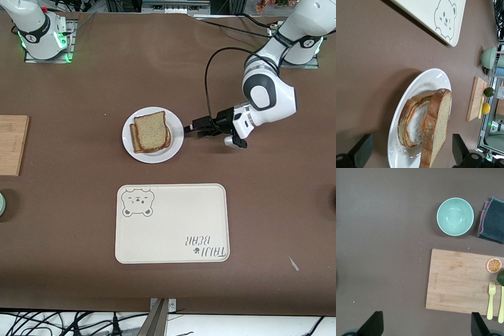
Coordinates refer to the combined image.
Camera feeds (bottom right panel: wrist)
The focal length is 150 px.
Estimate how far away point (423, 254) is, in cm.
56.2
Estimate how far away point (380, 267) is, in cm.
57.4
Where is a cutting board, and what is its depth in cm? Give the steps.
Location: (468, 281)
Endpoints: (468, 313), (476, 254)
Size in pixels = √((476 - 468)² + (313 - 254)²) = 60 px
Actual size ≈ 23.7 cm
Distance = focal length · actual size / size in pixels = 150 · 23.7 / 60 = 59.2 cm
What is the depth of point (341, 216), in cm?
53.9
